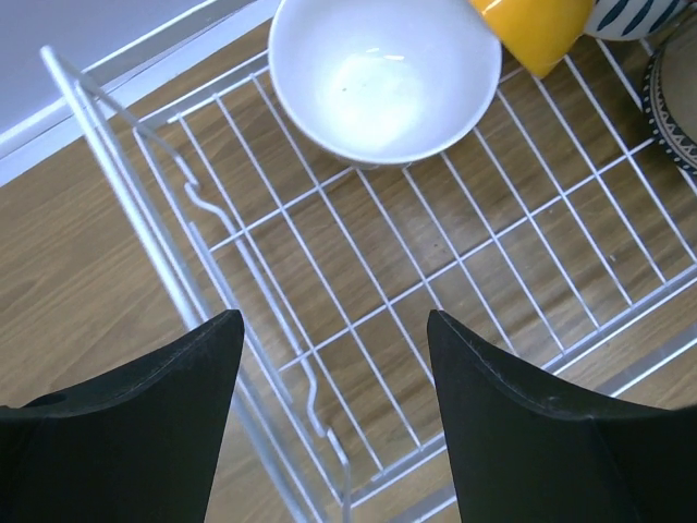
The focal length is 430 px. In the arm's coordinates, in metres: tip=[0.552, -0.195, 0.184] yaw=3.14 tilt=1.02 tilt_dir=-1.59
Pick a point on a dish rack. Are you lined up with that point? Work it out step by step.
Dish rack: pixel (410, 233)
Where the gripper would land if lowered straight down: (338, 325)
Offset right in the image ≈ 0.053 m
Offset up in the image ≈ 0.066 m
Image right, in the arm's axes = (cos(yaw), sin(yaw)) = (cos(3.14), sin(3.14)) = (-1.000, 0.002)
Image up, in the arm's axes = (-sin(yaw), cos(yaw)) = (-0.002, -1.000)
Move = offset right × image right + offset up × image up = 0.053 × (-1.000, 0.002) + 0.066 × (-0.002, -1.000) = (-0.053, -0.066) m
Target = tip + move = (0.552, -0.195) + (-0.053, -0.066) = (0.499, -0.261) m
Length of the move = √((-0.053)² + (-0.066)²) = 0.085 m
Lined up (within 0.02 m)? 0.085 ≥ 0.02, so no
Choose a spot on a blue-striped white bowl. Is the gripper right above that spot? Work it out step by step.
Blue-striped white bowl: pixel (615, 19)
Where the gripper would land if lowered straight down: (338, 325)
Offset right in the image ≈ 0.173 m
Offset up in the image ≈ 0.185 m
Image right, in the arm's axes = (cos(yaw), sin(yaw)) = (cos(3.14), sin(3.14)) = (-1.000, 0.002)
Image up, in the arm's axes = (-sin(yaw), cos(yaw)) = (-0.002, -1.000)
Move = offset right × image right + offset up × image up = 0.173 × (-1.000, 0.002) + 0.185 × (-0.002, -1.000) = (-0.173, -0.185) m
Target = tip + move = (0.552, -0.195) + (-0.173, -0.185) = (0.379, -0.380) m
Length of the move = √((-0.173)² + (-0.185)²) = 0.253 m
Lined up (within 0.02 m)? 0.253 ≥ 0.02, so no
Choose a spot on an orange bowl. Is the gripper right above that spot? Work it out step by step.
Orange bowl: pixel (538, 29)
Where the gripper would land if lowered straight down: (338, 325)
Offset right in the image ≈ 0.103 m
Offset up in the image ≈ 0.146 m
Image right, in the arm's axes = (cos(yaw), sin(yaw)) = (cos(3.14), sin(3.14)) = (-1.000, 0.002)
Image up, in the arm's axes = (-sin(yaw), cos(yaw)) = (-0.002, -1.000)
Move = offset right × image right + offset up × image up = 0.103 × (-1.000, 0.002) + 0.146 × (-0.002, -1.000) = (-0.103, -0.146) m
Target = tip + move = (0.552, -0.195) + (-0.103, -0.146) = (0.449, -0.341) m
Length of the move = √((-0.103)² + (-0.146)²) = 0.179 m
Lined up (within 0.02 m)? 0.179 ≥ 0.02, so no
